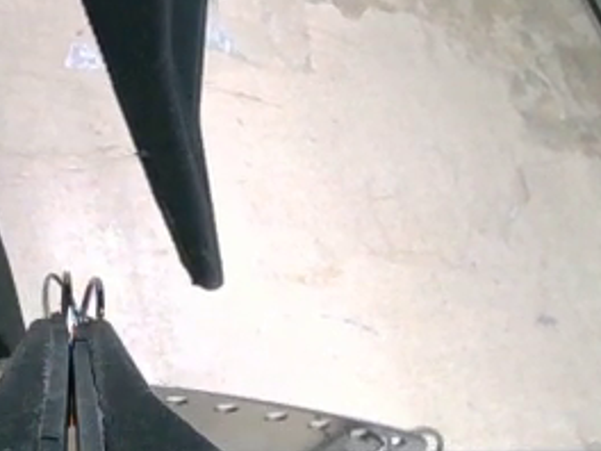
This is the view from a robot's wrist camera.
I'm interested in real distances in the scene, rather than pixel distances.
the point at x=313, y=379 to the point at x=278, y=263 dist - 5.0 centimeters
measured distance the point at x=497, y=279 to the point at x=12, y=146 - 22.3 centimeters
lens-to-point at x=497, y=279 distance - 47.0 centimeters
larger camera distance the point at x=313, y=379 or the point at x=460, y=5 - The point at x=460, y=5
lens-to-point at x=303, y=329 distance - 41.2 centimeters
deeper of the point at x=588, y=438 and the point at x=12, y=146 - The point at x=588, y=438
